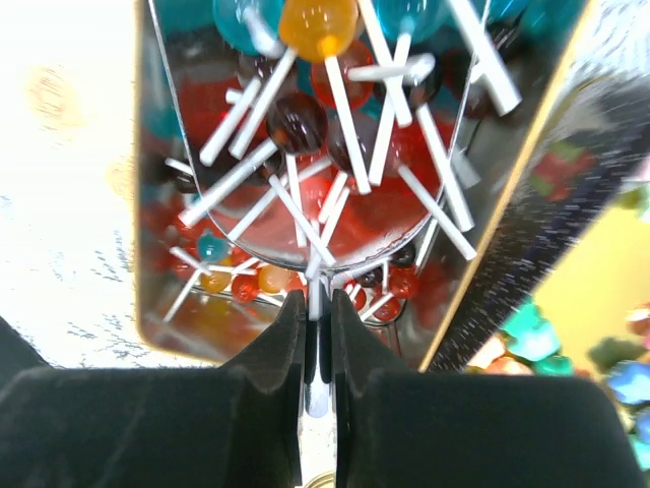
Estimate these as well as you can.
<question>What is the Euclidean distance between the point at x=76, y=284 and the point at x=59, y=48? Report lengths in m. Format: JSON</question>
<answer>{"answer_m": 0.113}</answer>
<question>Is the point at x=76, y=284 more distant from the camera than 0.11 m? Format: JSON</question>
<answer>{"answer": true}</answer>
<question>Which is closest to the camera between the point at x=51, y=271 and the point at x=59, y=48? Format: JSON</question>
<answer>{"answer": "point at x=59, y=48"}</answer>
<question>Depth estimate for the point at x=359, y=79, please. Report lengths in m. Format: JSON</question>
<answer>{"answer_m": 0.115}</answer>
